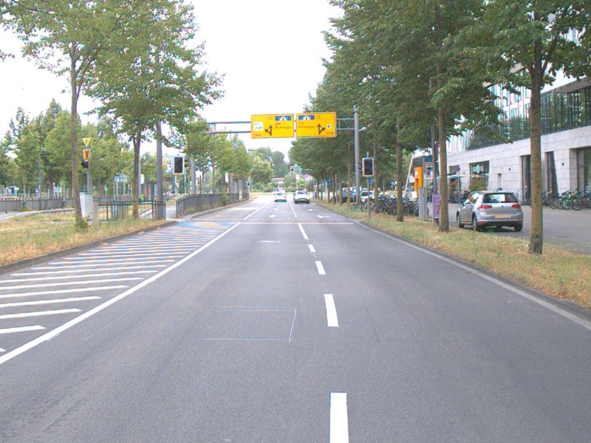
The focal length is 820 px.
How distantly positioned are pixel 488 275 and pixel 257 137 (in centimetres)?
4742

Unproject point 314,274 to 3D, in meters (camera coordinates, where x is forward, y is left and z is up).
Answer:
(15.03, -0.34, -0.93)

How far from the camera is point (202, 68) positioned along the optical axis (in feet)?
122

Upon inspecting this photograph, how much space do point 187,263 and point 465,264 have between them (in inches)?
234

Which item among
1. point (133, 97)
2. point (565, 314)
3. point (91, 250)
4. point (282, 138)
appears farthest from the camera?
point (282, 138)

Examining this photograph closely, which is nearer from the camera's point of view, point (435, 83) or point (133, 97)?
point (435, 83)

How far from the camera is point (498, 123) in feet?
85.9

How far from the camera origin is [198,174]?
60630mm

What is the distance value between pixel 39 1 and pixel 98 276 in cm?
734

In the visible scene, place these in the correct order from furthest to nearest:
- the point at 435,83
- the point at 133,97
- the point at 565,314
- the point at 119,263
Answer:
the point at 133,97 → the point at 435,83 → the point at 119,263 → the point at 565,314

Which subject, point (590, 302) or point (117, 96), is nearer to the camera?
point (590, 302)

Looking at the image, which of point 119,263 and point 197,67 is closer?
point 119,263

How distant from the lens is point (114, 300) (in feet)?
37.8

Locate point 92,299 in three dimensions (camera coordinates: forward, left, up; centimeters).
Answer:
(1162, 288, -105)

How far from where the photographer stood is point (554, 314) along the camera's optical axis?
403 inches

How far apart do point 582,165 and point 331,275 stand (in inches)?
1618

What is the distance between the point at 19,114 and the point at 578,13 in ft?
155

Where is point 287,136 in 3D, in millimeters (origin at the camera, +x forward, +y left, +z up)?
(61386, 611, 6128)

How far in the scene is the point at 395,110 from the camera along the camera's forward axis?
109 feet

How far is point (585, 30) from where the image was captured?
15644mm

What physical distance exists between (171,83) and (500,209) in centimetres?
1433

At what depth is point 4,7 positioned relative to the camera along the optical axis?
17.0 metres

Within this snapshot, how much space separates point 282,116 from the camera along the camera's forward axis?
61.4 m
